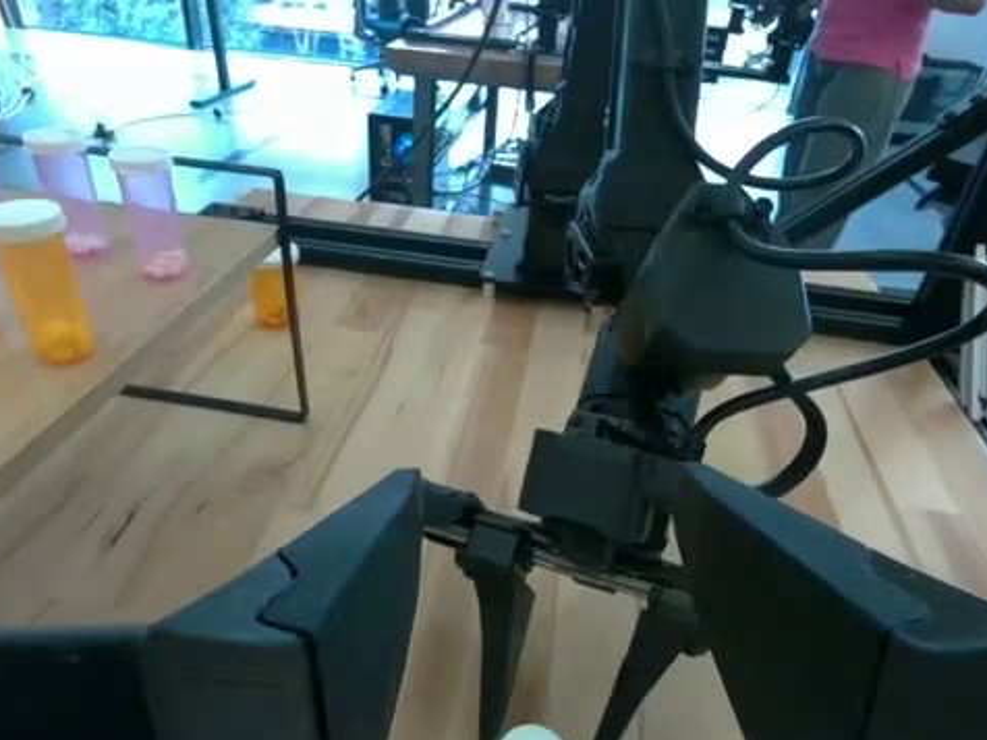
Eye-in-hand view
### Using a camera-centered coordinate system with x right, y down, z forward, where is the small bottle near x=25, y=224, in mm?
(-164, -55, 237)

